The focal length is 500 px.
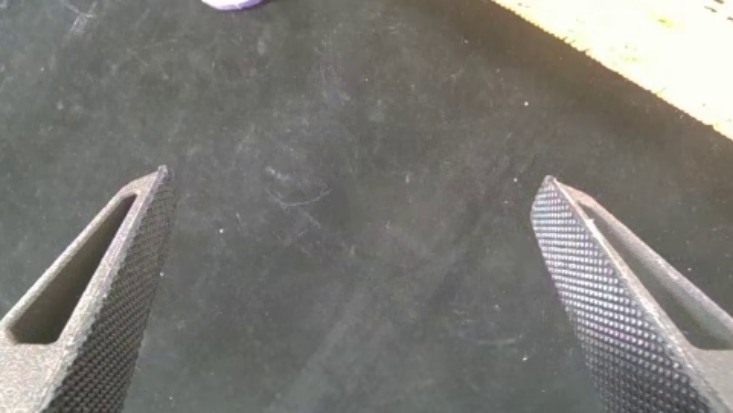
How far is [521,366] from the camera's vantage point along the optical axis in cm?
26.0

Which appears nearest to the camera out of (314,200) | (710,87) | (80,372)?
(80,372)

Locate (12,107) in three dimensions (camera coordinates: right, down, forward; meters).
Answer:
(-0.228, -0.064, 0.297)

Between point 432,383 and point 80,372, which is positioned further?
point 432,383

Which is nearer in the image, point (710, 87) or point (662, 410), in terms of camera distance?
point (662, 410)

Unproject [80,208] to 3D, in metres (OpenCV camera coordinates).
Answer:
(-0.177, 0.001, 0.289)

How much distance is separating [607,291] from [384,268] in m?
0.174

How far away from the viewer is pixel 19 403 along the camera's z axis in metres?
0.068

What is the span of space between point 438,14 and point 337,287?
0.158 meters

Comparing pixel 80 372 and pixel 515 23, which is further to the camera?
pixel 515 23

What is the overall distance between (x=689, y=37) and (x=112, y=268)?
0.723 ft

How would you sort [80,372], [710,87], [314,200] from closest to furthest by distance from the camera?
[80,372] → [710,87] → [314,200]

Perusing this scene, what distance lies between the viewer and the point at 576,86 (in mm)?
265

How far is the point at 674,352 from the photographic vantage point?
0.082 metres

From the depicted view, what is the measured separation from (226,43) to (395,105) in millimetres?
107

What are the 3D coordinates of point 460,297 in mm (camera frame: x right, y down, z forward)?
(49, 48, 265)

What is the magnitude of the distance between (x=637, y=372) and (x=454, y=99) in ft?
0.659

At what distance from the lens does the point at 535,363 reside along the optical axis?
0.850 feet

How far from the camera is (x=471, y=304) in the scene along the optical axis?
264mm

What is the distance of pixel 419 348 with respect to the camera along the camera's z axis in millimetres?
265

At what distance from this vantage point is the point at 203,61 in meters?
0.288

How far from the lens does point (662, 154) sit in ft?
0.845

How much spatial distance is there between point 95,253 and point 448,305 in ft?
0.648
